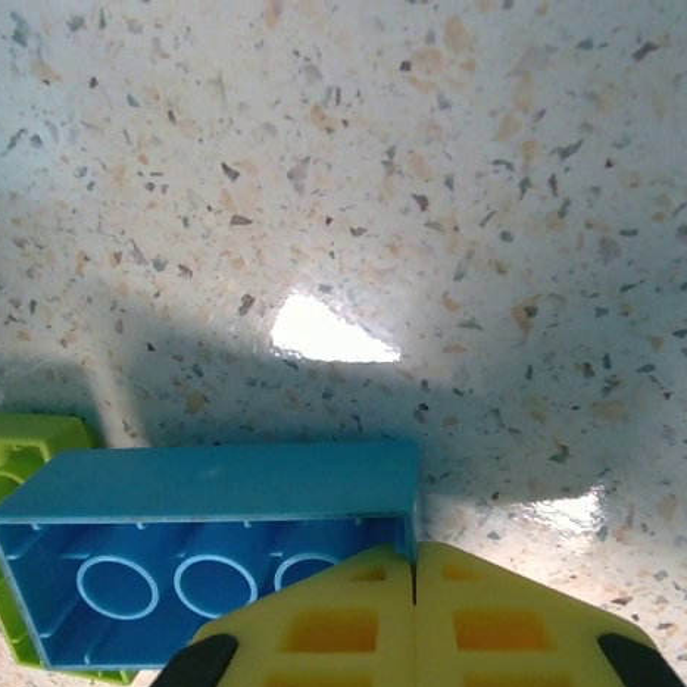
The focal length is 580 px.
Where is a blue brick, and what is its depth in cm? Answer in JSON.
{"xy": [206, 546], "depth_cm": 9.1}
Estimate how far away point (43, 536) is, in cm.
9.3
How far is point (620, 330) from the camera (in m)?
0.086
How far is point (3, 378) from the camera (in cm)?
12.0
